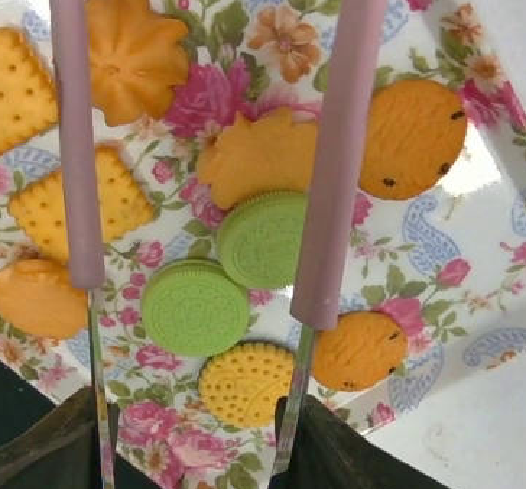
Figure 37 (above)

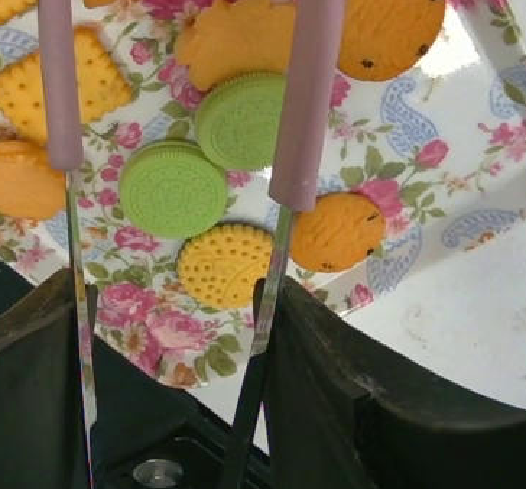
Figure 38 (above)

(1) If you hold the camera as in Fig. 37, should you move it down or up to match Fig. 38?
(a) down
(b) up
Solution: a
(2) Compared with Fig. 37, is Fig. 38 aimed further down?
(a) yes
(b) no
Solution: a
